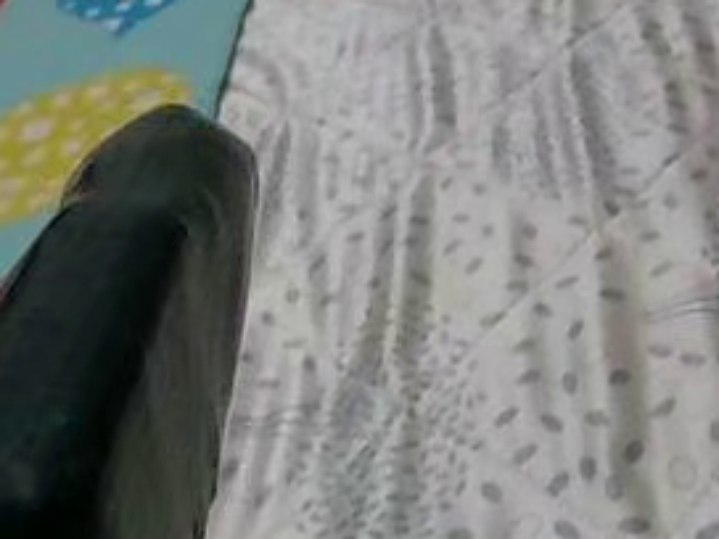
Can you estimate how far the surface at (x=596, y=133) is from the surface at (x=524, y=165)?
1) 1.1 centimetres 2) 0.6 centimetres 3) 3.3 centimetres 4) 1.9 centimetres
3) 3.3 centimetres
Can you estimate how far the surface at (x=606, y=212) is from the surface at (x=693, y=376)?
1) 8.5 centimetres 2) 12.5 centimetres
1) 8.5 centimetres
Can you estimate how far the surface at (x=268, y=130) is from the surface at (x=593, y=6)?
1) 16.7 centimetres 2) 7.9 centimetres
1) 16.7 centimetres
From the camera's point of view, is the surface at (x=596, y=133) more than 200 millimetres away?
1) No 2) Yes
2) Yes
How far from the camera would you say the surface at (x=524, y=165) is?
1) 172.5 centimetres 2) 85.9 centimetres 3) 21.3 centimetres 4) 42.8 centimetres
4) 42.8 centimetres
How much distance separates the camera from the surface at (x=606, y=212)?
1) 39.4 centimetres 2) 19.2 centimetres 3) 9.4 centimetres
1) 39.4 centimetres
